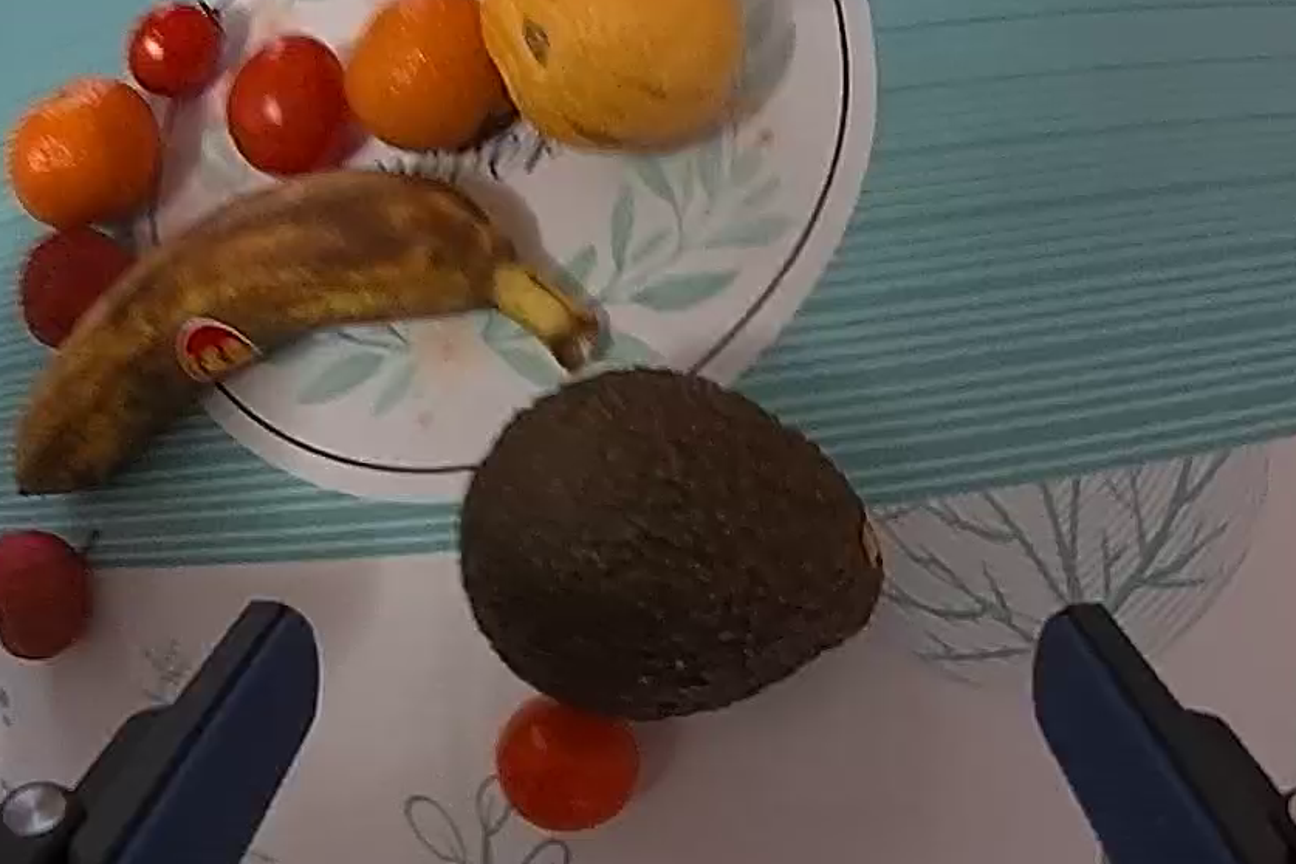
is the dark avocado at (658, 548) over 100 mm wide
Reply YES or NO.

NO

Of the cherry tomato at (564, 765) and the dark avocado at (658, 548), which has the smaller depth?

dark avocado

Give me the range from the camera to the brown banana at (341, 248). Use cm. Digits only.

19.0

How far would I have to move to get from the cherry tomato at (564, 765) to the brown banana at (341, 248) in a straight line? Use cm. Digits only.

11.3

